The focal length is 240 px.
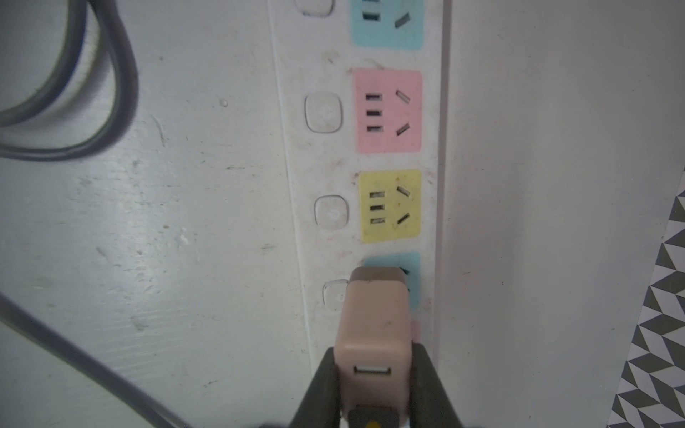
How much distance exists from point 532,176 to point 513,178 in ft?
0.065

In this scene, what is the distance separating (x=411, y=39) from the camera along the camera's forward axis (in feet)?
0.386

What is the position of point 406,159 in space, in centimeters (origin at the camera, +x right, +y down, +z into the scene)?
(2.7, -3.1, 13.0)

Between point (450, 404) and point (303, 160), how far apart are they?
0.104m

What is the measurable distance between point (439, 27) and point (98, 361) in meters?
0.250

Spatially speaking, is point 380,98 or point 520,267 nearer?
point 380,98

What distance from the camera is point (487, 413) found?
244 millimetres

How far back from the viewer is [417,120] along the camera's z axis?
0.129m

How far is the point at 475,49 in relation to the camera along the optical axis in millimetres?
161

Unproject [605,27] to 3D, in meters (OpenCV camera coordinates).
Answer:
(0.197, -0.145, 0.190)

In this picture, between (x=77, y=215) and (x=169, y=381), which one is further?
(x=169, y=381)

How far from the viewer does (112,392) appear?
0.137m

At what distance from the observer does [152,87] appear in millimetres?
115

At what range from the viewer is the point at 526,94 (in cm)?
18.1

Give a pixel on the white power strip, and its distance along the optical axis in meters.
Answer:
(323, 186), 0.120 meters

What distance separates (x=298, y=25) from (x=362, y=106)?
4.2 cm

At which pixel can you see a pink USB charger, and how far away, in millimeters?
(373, 315), 85 millimeters

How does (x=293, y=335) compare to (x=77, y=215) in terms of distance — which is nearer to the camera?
(x=77, y=215)

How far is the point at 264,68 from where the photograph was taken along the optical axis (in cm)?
12.4
